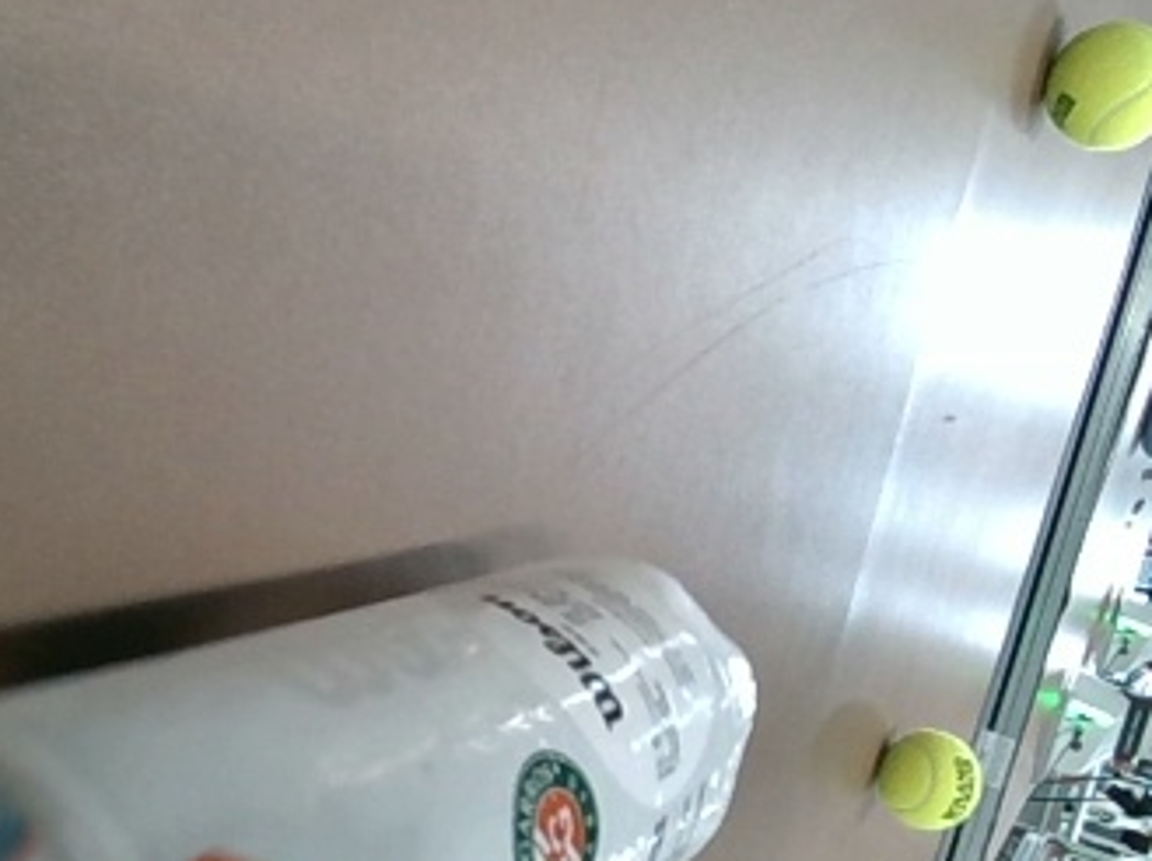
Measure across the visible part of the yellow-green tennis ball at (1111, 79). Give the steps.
True span ≈ 6.8 cm
Opposite edges: (1111, 22), (1111, 148)
Span in pixels = 148 - 22 = 126 px
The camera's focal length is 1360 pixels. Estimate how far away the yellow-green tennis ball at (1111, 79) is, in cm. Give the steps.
Depth = focal length * true span / span in pixels = 1360 * 6.8 / 126 = 73.4 cm
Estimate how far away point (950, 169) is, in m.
0.637
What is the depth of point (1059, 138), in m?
0.874
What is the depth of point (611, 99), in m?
0.319
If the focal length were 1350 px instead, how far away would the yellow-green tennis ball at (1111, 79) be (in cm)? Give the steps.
Depth = focal length * true span / span in pixels = 1350 * 6.8 / 126 = 72.9 cm
